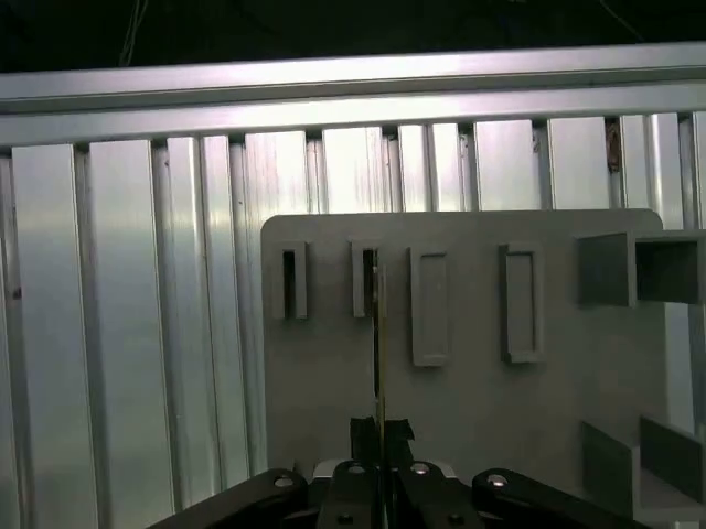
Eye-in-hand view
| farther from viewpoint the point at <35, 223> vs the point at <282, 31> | the point at <282, 31> |
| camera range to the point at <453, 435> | 22.1 cm |
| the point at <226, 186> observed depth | 22.7 cm |
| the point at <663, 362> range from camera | 22.5 cm |
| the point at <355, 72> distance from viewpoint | 22.7 cm |
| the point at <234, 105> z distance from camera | 22.6 cm |
